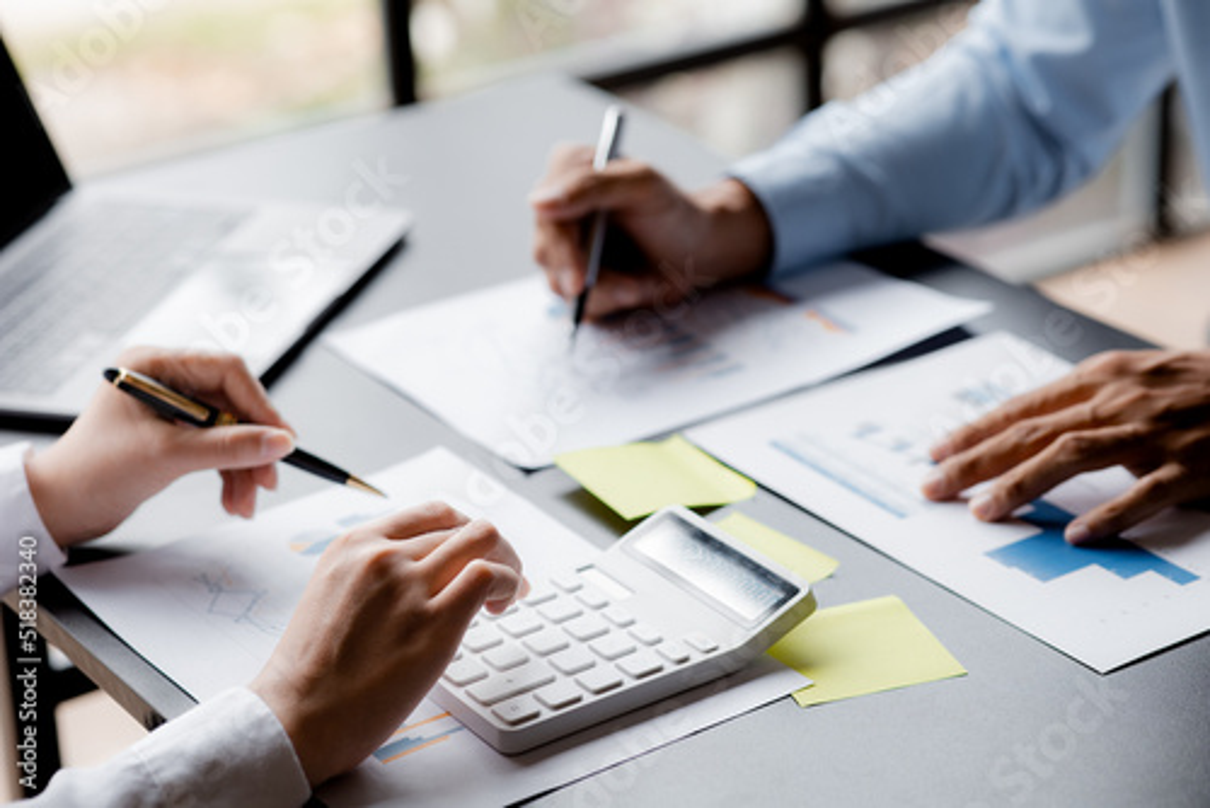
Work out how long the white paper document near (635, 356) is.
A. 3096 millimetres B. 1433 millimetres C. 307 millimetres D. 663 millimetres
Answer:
C
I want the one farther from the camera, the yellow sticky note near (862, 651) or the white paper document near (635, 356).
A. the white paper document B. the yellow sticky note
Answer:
A
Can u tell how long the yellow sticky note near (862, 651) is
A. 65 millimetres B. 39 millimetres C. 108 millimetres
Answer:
A
